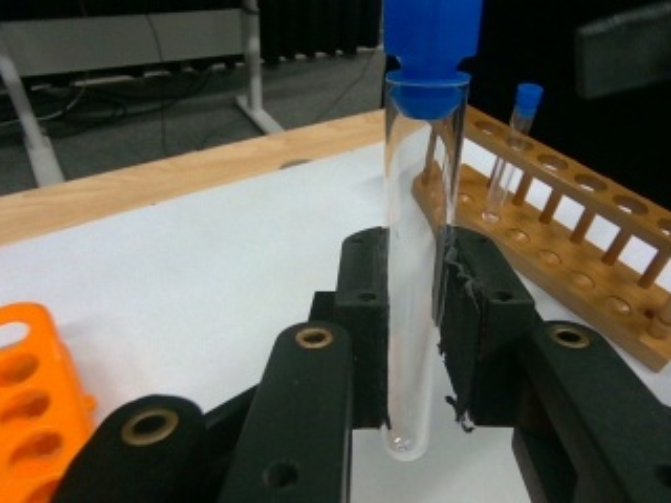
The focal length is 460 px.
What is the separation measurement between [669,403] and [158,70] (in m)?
2.19

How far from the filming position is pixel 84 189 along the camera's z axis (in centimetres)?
42.5

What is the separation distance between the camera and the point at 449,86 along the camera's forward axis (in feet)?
0.20

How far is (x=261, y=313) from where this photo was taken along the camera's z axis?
0.30 metres

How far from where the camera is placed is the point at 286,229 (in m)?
0.37

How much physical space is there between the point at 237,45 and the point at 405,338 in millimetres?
1846

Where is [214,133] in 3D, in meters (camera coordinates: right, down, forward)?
(-0.448, -0.445, 1.749)

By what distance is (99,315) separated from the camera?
0.29 m

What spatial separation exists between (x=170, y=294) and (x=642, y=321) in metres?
0.32

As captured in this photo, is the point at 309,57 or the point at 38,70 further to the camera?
the point at 309,57

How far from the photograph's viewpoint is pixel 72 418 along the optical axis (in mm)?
194

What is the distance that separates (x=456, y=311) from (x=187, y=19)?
176.2 cm

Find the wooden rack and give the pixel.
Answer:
[598, 225]

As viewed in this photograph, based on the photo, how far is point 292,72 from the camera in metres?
2.26

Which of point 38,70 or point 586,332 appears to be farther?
point 38,70

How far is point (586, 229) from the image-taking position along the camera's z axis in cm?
34.9

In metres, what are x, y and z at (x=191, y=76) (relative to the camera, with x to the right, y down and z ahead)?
(-0.640, -0.787, 2.099)
